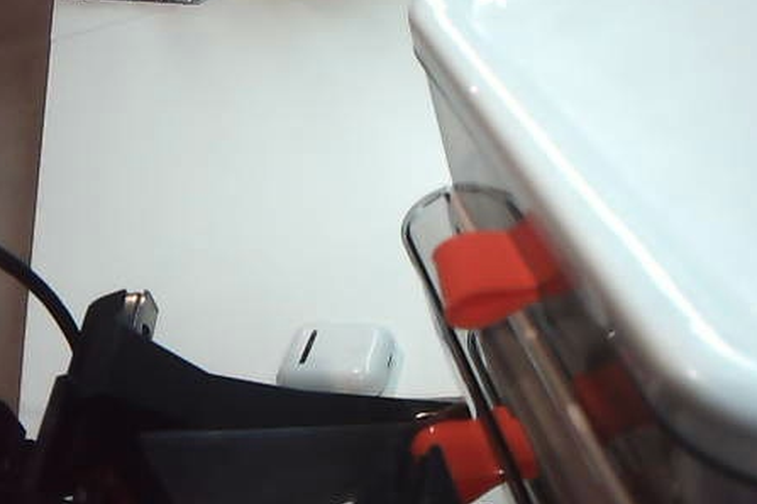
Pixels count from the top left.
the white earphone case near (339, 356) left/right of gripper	Left
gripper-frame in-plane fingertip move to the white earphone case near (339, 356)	Left by 3 inches, down by 8 inches
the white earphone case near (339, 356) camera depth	15 inches
